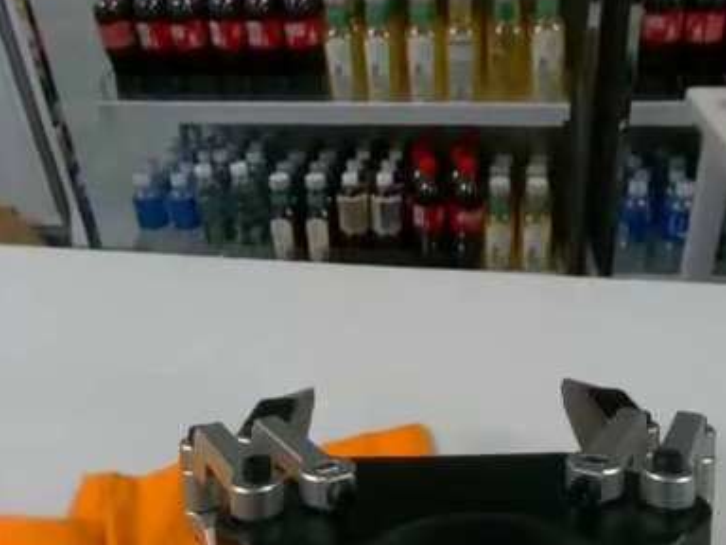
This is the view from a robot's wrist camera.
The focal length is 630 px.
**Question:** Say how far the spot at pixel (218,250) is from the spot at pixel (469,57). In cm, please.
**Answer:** roughly 64.5 centimeters

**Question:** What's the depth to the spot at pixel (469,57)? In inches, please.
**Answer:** roughly 41.3 inches

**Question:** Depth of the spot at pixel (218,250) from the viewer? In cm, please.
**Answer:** roughly 133.9 centimeters

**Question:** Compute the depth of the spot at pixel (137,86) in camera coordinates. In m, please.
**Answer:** roughly 1.245 meters

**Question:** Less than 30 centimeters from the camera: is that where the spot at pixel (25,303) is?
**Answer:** no

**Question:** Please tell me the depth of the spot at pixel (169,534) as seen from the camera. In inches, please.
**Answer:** roughly 10.7 inches

